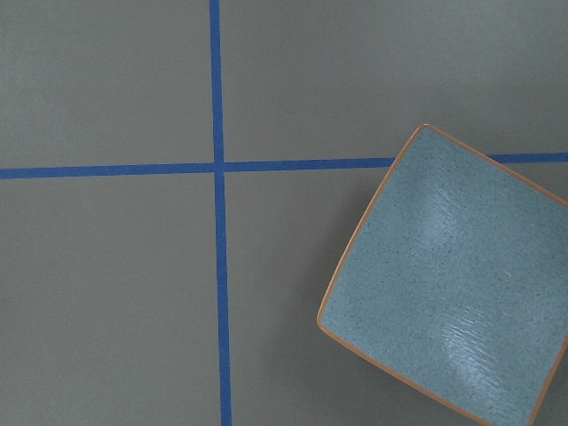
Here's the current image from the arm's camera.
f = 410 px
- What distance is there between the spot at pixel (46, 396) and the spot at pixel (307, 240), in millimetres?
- Taking depth into account, the spot at pixel (46, 396) and the spot at pixel (307, 240) are 291 millimetres apart.
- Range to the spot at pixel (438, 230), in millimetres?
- The camera is separated from the spot at pixel (438, 230) by 379 millimetres.
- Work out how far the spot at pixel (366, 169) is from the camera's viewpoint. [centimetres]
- In this image, the depth of the spot at pixel (366, 169) is roughly 43.0 centimetres.
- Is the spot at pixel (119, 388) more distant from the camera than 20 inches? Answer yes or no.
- No.
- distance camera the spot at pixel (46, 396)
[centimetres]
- The z-distance from the camera to the spot at pixel (46, 396) is 39.0 centimetres.
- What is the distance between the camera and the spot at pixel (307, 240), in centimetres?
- In this image, the depth of the spot at pixel (307, 240) is roughly 42.0 centimetres.
